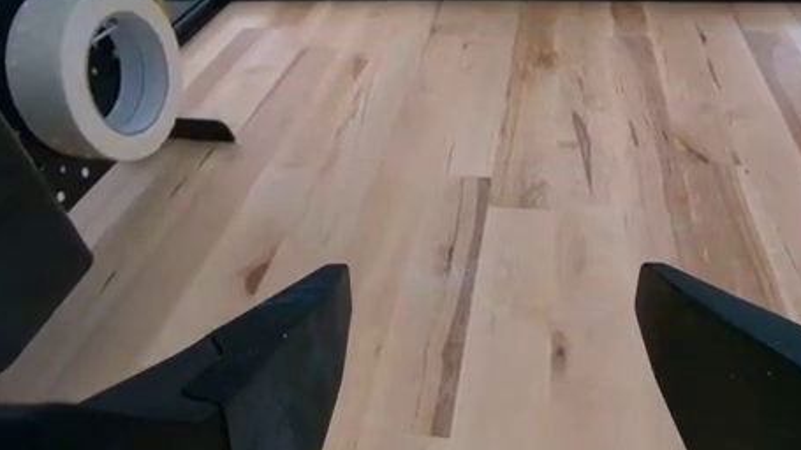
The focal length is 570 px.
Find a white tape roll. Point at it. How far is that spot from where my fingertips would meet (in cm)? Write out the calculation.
Where the fingertips would meet: at (501, 296), depth ~ 11.0 cm
White tape roll: at (62, 16), depth ~ 32.7 cm
Forward = object depth - fingertip depth = 32.7 - 11.0 = 21.7 cm
Right of the fingertips ~ -23.3 cm
Down from the fingertips ~ -12.4 cm
Straight-line distance = sqrt(forward**2 + right**2 + down**2) = sqrt(21.7**2 + (-23.3)**2 + (-12.4)**2) = 34.2 cm
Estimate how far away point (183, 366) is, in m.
0.067
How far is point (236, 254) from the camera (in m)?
0.371
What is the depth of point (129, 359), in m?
0.312
